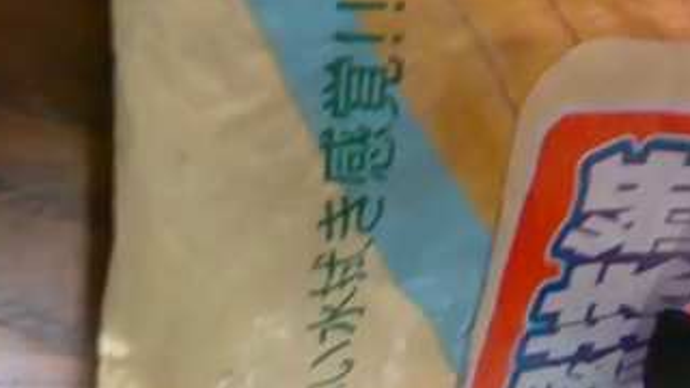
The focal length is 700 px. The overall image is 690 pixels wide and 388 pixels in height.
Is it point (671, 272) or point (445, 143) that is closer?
point (445, 143)

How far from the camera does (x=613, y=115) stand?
0.259 ft

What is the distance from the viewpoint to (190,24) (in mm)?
66

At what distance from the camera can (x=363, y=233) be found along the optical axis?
75 millimetres

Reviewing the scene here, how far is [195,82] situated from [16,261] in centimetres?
4.7

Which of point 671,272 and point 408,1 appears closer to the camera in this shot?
point 408,1

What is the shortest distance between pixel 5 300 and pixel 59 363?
0.013 meters

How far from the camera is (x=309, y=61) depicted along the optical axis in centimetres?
6.7

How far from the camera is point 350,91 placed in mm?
69

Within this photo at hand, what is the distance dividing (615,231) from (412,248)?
26mm

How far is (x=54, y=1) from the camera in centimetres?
8.9

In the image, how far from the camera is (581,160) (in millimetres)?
80

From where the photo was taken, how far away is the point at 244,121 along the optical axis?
0.224ft

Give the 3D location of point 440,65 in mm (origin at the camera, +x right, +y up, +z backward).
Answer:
(9, 13, -70)

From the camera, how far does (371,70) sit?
6.8 centimetres

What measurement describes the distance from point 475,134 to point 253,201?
0.024 metres

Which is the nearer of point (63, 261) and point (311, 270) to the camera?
point (311, 270)

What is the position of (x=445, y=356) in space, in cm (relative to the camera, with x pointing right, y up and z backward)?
(1.1, -1.9, -8.5)

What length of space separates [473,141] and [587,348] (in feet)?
0.121

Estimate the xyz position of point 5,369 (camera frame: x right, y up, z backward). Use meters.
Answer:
(-0.049, -0.026, -0.099)
